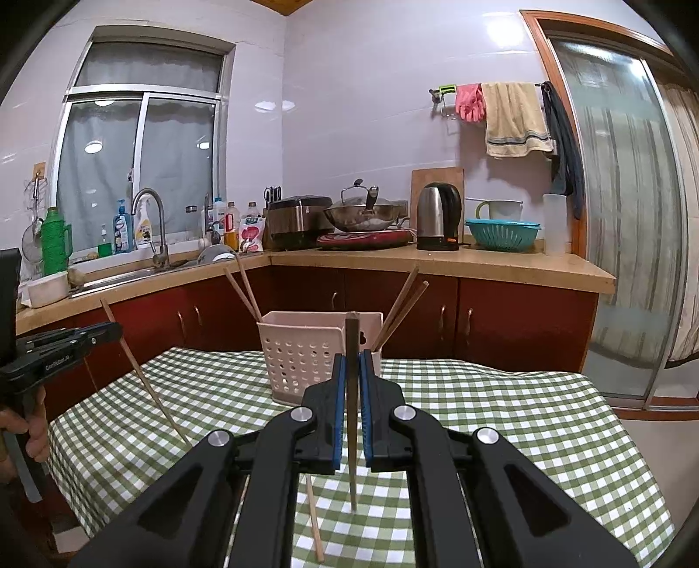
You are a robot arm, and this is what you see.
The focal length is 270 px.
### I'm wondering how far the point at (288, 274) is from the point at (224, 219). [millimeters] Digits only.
586

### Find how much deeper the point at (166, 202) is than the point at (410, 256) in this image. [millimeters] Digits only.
522

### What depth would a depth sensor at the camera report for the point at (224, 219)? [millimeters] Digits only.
1256

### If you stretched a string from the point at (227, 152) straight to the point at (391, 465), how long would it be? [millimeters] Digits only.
1751

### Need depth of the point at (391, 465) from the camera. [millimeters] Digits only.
63

